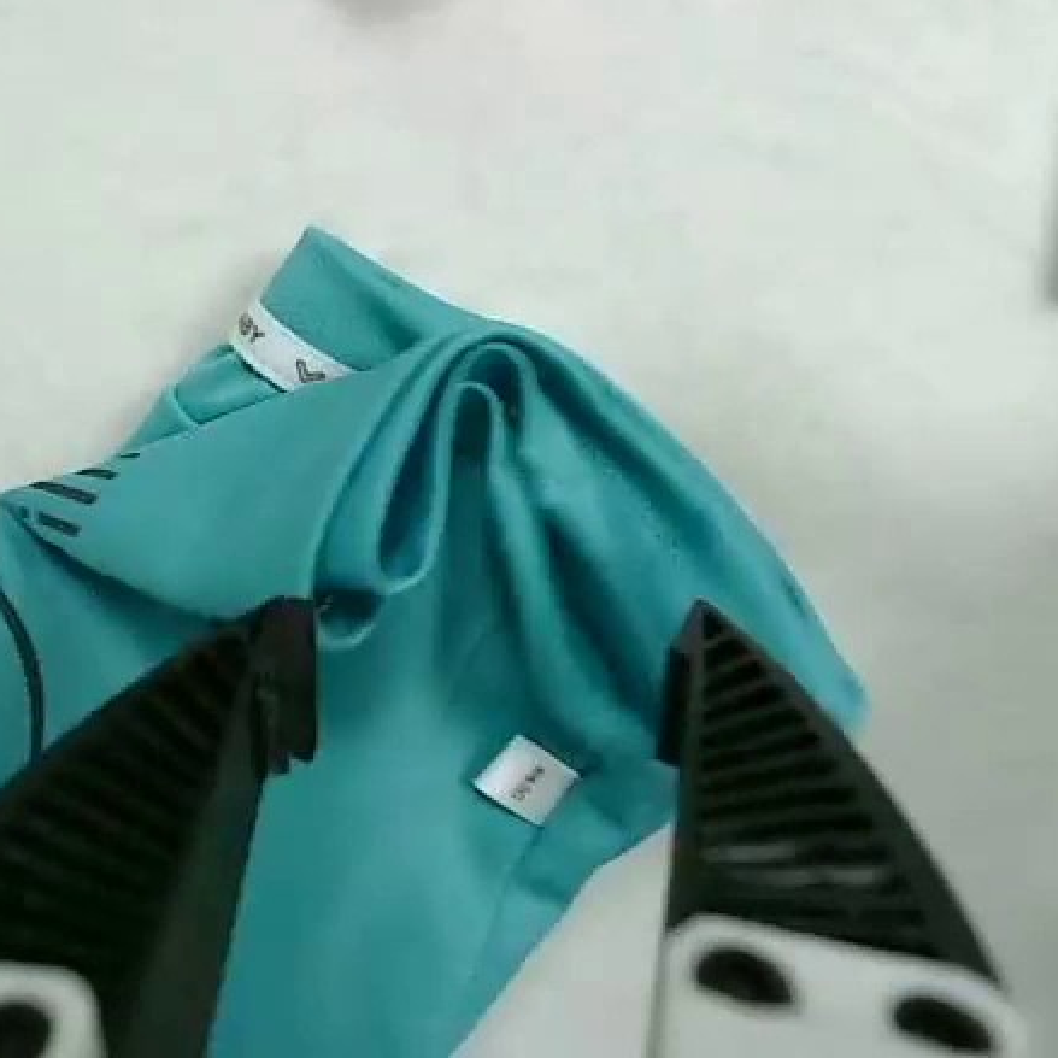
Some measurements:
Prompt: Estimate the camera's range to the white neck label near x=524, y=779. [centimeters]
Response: Approx. 22.4 cm.

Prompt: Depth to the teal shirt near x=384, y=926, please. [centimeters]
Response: Approx. 21.1 cm.

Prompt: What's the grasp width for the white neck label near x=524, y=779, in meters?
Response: Approx. 0.016 m.

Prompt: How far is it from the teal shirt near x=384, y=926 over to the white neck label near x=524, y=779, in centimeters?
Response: Approx. 4.0 cm.

